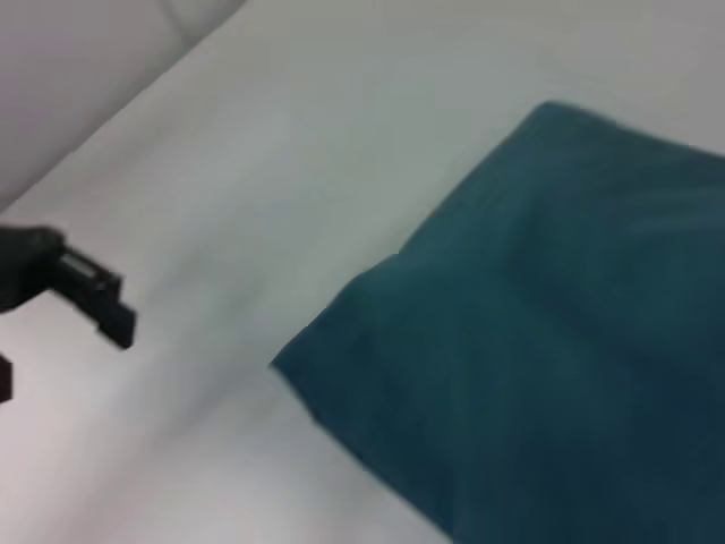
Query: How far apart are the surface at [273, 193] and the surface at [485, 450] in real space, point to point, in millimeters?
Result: About 278mm apart.
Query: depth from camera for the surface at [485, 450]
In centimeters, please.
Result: 31.1cm or so.
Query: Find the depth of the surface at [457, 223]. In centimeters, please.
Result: Depth: 40.5cm.
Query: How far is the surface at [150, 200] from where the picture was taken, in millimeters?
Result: It's about 589mm away.
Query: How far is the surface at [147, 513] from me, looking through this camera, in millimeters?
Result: 382mm from the camera.
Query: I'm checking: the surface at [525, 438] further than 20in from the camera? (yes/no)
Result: No
